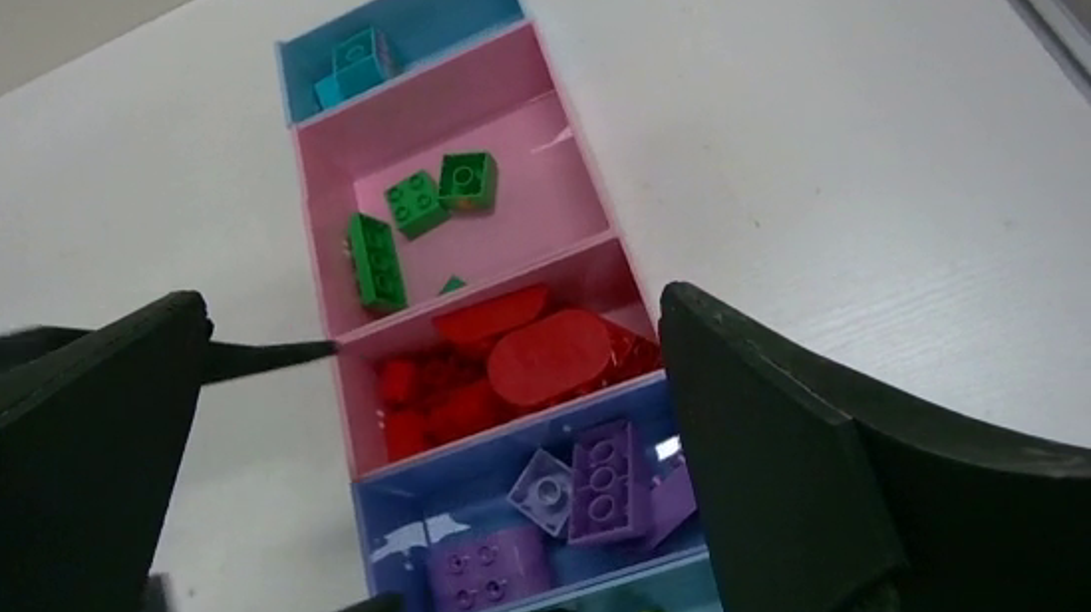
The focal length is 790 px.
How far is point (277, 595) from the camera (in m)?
0.449
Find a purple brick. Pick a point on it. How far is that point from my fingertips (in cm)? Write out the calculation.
Where the fingertips would meet: pixel (431, 304), depth ≈ 14.9 cm
Purple brick: pixel (479, 573), depth ≈ 36.8 cm
Forward = object depth − fingertip depth = 36.8 − 14.9 = 21.9 cm
Right of the fingertips ≈ 1.5 cm
Down from the fingertips ≈ 15.5 cm
Total distance = √(forward² + right² + down²) = √(21.9² + 1.5² + 15.5²) = 26.9 cm
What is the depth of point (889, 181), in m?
0.426
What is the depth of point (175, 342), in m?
0.134
